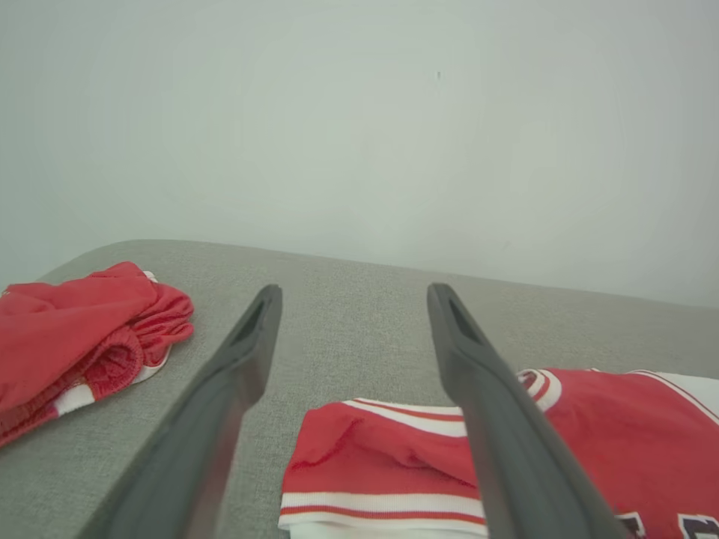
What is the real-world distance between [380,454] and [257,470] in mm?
74

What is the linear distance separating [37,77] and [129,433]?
62.7 centimetres

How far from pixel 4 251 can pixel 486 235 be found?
90.0 centimetres

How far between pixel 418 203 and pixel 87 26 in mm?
565

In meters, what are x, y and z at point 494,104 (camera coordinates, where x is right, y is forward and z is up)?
(0.204, 0.560, 0.250)

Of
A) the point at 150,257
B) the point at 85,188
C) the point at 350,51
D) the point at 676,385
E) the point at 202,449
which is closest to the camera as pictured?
the point at 202,449

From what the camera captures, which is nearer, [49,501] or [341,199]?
[49,501]

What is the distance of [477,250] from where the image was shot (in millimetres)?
653

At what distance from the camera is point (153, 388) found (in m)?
0.247

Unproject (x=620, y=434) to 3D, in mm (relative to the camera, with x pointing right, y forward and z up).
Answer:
(165, 224, -105)

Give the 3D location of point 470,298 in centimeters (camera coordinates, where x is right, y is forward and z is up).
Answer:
(12.7, 42.1, -3.3)

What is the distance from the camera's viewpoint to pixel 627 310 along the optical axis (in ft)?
1.492

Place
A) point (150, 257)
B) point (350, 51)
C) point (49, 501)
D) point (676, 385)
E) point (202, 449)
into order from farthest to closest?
1. point (350, 51)
2. point (150, 257)
3. point (676, 385)
4. point (49, 501)
5. point (202, 449)

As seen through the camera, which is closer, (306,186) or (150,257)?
(150,257)

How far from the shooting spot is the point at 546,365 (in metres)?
0.320

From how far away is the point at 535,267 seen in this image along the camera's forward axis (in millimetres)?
665

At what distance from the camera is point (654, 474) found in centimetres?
20.3

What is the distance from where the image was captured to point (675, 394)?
246mm

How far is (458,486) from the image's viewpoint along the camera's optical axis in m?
0.192

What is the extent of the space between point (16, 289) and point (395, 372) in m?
0.317

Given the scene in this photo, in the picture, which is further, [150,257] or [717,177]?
[717,177]

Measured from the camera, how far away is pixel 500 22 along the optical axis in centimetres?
51.9

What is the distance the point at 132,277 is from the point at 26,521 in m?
0.192
